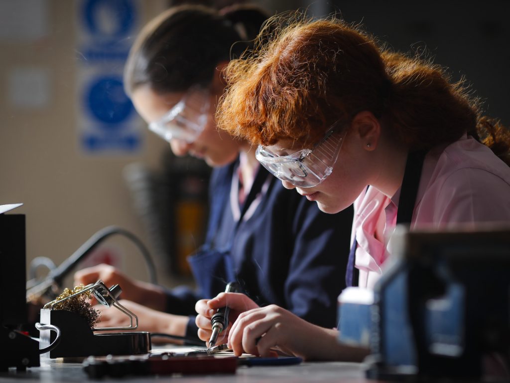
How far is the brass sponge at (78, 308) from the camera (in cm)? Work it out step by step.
Edge pixels: (56, 296), (99, 317)
True size ≈ 6.5 cm
Size in pixels = √((99 - 56)² + (317 - 296)²) = 48 px
Focal length ≈ 1700 px
Depth = focal length · true size / size in pixels = 1700 · 6.5 / 48 = 230.2 cm
